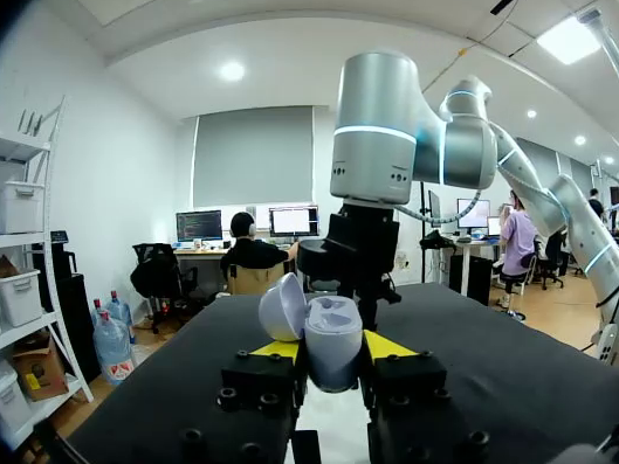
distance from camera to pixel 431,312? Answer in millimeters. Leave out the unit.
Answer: 462
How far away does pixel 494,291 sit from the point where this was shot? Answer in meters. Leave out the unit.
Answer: 2.397
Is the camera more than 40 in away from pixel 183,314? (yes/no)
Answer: yes
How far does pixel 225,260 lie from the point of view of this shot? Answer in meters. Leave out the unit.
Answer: 1.752
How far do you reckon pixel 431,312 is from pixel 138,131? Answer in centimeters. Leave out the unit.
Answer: 294.6
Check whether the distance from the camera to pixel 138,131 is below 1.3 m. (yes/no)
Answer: no
